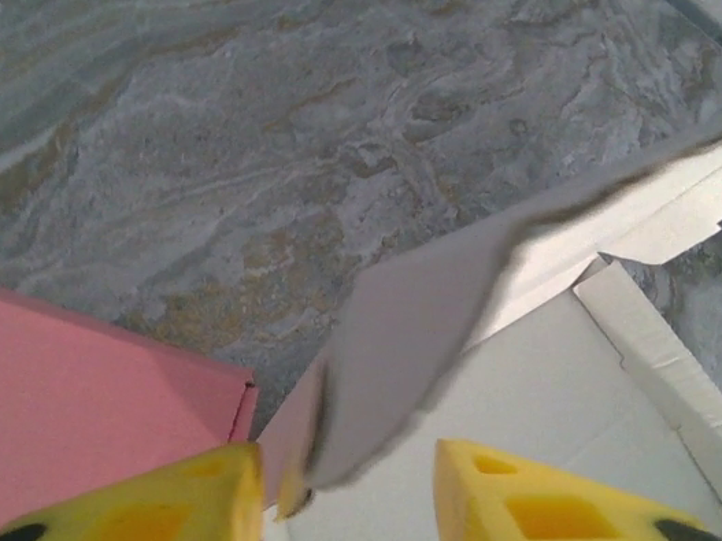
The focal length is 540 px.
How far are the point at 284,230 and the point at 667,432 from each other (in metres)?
0.20

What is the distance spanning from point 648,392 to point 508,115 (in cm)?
16.8

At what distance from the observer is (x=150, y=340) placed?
182 millimetres

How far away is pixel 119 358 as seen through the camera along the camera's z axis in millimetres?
166

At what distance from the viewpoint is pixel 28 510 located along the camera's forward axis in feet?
0.47

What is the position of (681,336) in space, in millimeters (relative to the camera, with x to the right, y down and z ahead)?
(175, 36, 300)

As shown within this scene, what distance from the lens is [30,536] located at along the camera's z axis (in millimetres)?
60

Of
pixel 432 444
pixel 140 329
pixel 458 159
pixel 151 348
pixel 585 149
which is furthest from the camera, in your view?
pixel 585 149

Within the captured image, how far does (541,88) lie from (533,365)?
0.18 m

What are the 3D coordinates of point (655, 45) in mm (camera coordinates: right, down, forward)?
(220, -168, 407)

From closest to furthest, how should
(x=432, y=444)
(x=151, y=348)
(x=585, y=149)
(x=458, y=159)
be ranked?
(x=151, y=348) < (x=432, y=444) < (x=458, y=159) < (x=585, y=149)

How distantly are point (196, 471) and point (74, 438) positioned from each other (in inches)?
3.87

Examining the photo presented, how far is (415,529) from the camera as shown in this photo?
207mm

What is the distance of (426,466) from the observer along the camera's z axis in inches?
8.60

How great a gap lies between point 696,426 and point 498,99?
0.661 feet

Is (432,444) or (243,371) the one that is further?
(432,444)

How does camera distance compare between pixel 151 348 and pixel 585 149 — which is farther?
pixel 585 149

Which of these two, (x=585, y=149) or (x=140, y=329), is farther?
(x=585, y=149)

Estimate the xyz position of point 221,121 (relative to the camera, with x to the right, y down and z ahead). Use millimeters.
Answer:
(-66, -70, 249)

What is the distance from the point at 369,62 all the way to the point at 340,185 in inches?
3.36

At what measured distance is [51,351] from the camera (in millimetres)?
160

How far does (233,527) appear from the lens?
68mm

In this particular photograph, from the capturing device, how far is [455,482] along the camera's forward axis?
74 mm
